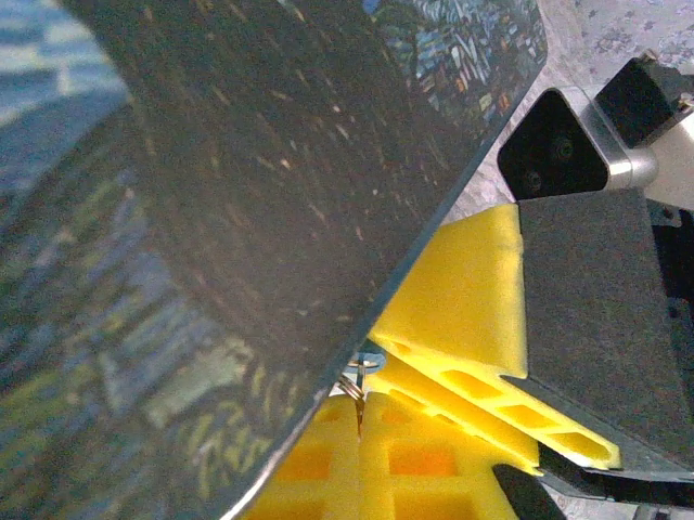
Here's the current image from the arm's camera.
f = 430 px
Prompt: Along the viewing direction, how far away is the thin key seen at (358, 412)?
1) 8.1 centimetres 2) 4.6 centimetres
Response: 1)

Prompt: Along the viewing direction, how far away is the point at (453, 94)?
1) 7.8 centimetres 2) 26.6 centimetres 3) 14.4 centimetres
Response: 1)

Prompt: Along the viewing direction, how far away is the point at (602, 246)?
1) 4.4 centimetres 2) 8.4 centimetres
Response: 2)

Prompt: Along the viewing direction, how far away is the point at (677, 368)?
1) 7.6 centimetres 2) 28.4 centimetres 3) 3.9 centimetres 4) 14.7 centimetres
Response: 1)

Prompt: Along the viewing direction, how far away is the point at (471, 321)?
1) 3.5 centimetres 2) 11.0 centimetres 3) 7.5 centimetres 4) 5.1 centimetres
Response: 3)

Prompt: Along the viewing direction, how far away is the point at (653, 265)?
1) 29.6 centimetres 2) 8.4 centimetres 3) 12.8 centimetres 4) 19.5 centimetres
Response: 2)

